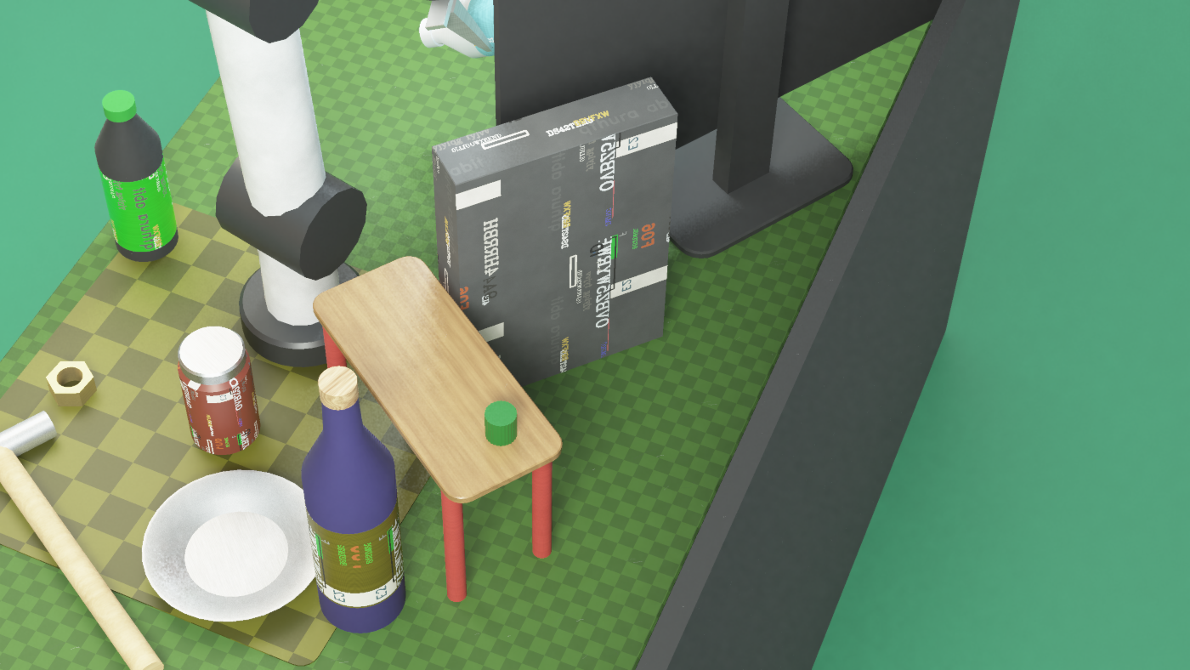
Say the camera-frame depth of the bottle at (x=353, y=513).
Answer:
Its depth is about 1.71 m.
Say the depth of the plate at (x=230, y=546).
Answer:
Its depth is about 1.89 m.
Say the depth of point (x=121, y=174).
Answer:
Its depth is about 2.02 m.
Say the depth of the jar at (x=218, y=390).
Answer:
Its depth is about 1.89 m.
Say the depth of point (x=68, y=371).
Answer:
Its depth is about 2.01 m.
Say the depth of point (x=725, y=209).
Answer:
Its depth is about 2.17 m.
